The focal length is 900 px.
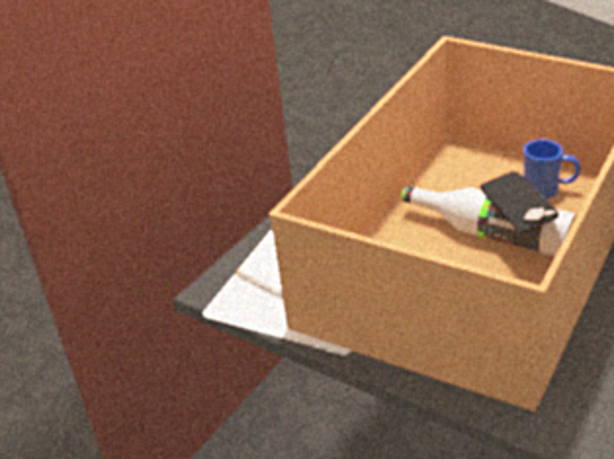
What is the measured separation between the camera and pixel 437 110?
1697 mm

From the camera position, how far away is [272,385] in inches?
94.61

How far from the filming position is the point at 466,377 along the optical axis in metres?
1.253

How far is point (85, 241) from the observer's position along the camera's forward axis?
1734mm

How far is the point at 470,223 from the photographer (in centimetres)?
148.7

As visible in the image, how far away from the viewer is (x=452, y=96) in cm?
171.4

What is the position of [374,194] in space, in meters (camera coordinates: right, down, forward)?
(0.116, -0.060, 1.541)

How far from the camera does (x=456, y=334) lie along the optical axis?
121.2 centimetres

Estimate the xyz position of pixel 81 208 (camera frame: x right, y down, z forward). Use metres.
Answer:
(-0.404, -0.040, 1.699)

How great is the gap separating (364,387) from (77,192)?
2.233ft

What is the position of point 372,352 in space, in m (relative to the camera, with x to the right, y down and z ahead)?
(0.097, 0.180, 1.328)

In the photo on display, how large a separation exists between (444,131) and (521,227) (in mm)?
426

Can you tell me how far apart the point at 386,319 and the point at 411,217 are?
35.5cm

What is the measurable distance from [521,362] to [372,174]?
463 mm

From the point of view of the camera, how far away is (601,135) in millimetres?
1589

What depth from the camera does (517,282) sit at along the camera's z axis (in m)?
1.104
